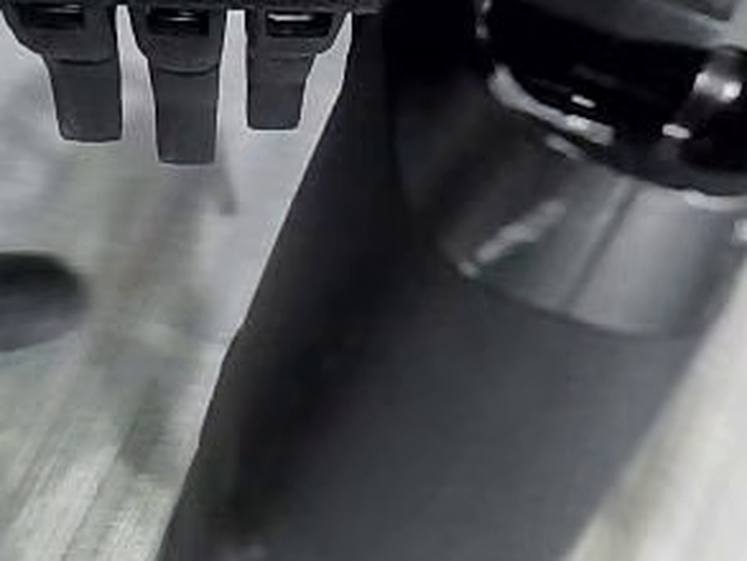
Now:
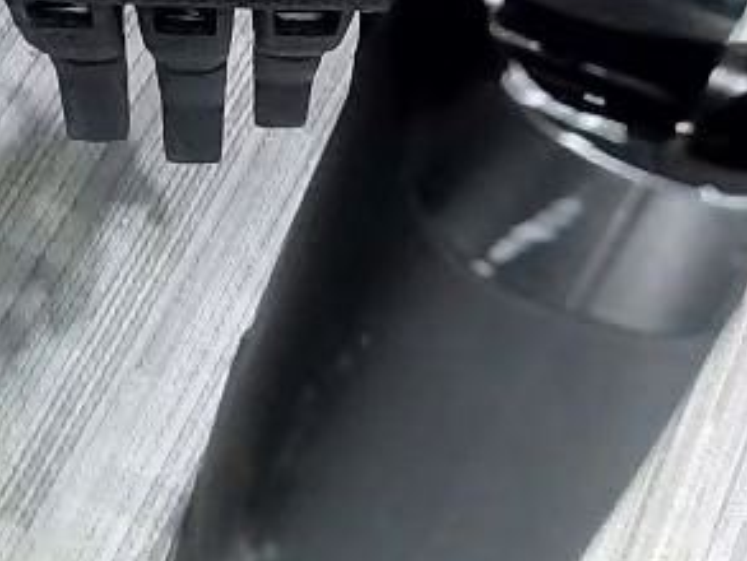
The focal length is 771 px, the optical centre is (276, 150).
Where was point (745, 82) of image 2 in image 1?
on the gripper
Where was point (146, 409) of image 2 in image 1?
hidden
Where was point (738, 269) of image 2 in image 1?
on the gripper
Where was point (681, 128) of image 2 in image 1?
on the gripper
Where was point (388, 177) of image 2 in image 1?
on the gripper
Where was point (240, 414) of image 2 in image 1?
on the gripper
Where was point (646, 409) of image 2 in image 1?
on the gripper
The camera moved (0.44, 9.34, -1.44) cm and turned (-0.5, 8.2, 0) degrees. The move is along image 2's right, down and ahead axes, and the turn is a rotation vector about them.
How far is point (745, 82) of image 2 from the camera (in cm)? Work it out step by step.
Match in image 1: it moves with the camera, so can't triangulate
Depth by eye ≈ 6.0 cm
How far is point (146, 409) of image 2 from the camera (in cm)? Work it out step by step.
Match in image 1: hidden, so can't triangulate
Depth by eye ≈ 64.7 cm
